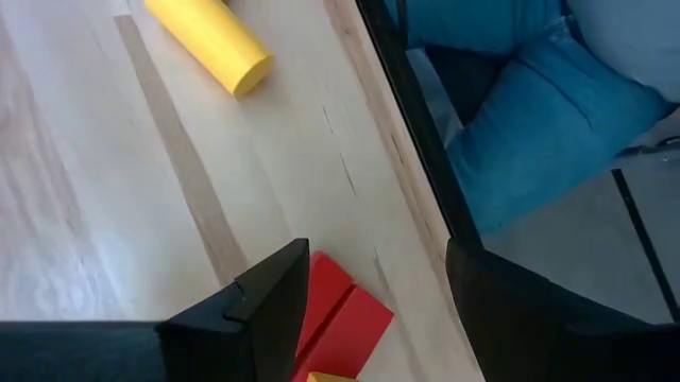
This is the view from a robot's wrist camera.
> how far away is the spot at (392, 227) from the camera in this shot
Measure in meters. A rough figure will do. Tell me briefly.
Depth: 0.21 meters.
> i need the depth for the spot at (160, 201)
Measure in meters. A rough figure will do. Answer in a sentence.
I'd say 0.17 meters.
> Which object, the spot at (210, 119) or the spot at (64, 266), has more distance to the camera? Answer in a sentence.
The spot at (210, 119) is further away.
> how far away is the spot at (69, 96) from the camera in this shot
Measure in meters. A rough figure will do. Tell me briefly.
Maybe 0.16 meters.
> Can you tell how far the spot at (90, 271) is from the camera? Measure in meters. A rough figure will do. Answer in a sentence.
The spot at (90, 271) sits about 0.16 meters away.
